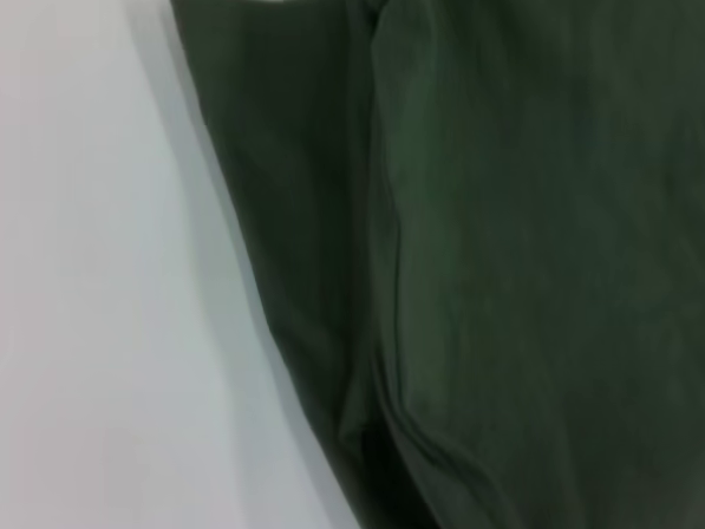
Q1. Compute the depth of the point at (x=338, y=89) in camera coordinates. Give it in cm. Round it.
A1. 22 cm

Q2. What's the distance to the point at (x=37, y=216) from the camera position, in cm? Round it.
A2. 19 cm

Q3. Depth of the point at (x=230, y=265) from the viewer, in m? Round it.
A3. 0.21 m

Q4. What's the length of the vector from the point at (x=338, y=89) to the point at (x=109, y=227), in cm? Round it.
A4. 8 cm

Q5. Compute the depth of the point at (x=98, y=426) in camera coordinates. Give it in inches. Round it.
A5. 7 in

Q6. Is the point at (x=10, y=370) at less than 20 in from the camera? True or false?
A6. True

